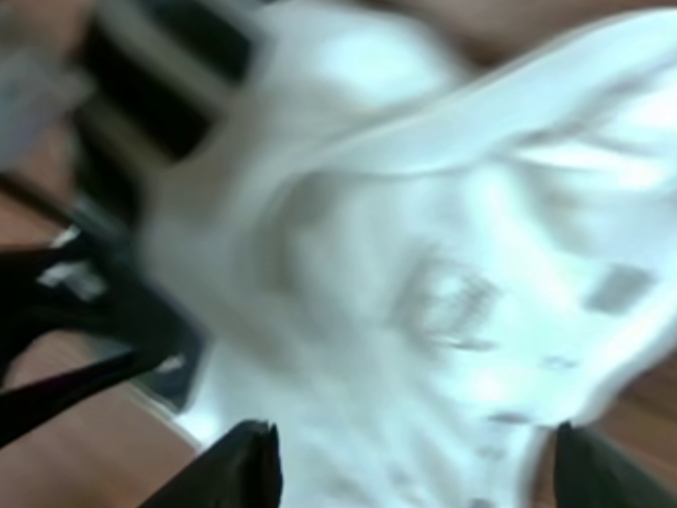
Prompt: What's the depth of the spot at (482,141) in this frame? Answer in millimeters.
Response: Roughly 194mm

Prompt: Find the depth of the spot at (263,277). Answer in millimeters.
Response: Roughly 254mm

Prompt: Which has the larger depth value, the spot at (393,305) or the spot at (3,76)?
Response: The spot at (393,305)

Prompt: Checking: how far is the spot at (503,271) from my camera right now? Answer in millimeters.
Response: Roughly 201mm

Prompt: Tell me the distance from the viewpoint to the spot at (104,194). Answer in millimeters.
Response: Roughly 297mm

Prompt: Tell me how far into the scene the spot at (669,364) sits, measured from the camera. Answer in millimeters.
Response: Roughly 187mm

